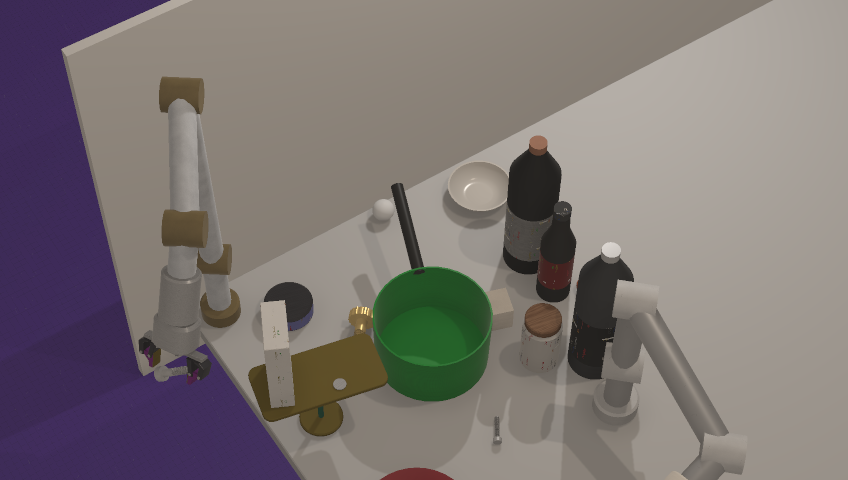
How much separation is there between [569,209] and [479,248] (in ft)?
0.931

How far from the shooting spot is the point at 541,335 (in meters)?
2.702

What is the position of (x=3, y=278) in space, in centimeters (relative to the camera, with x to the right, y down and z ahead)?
(-93.5, 8.6, 365.8)

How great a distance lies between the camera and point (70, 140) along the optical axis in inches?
153.51

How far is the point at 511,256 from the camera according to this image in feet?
9.505

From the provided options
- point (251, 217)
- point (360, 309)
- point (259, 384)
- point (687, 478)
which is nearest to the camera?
point (687, 478)

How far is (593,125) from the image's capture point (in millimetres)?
3128

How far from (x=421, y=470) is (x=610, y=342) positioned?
374 millimetres

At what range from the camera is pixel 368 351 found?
2.662 metres

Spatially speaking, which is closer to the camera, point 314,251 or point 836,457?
point 836,457

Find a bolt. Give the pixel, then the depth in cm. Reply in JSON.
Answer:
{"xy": [165, 373], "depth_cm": 240.5}

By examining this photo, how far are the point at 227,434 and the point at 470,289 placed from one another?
864 mm

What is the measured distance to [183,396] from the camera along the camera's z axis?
3.480 metres

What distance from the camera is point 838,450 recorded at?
2.711 m

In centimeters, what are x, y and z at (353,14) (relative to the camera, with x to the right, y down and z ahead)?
(-13.2, -42.1, 307.1)

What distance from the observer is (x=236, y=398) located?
11.410ft

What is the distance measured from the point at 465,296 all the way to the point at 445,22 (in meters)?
0.687

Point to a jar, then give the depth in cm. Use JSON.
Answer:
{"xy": [541, 338], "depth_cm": 271.0}

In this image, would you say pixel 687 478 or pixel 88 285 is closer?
pixel 687 478
